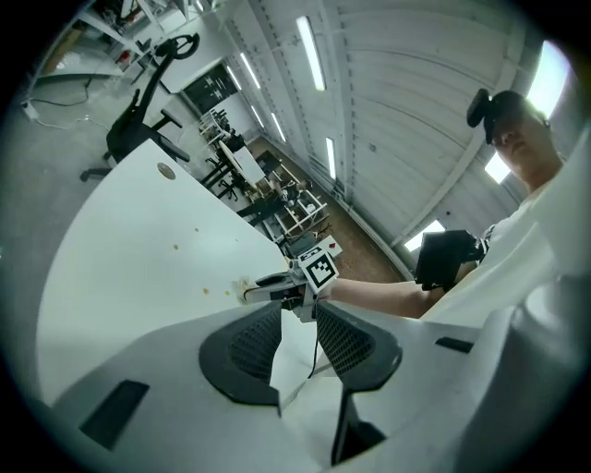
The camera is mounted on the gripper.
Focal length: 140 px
For the log: distance between point (x=218, y=183) and point (x=369, y=163), in cm?
337

Can you tell me which is farther away, point (x=246, y=278) or point (x=415, y=170)?
point (x=415, y=170)

What is the depth value of point (x=250, y=167), in cm?
201

What's the depth of point (x=369, y=163) in this frame, in cm?
252

From this vantage point, how far off is point (x=258, y=145), in cm?
506

Is point (x=343, y=135) nearer the camera than point (x=218, y=183), or is it the reverse?
point (x=343, y=135)

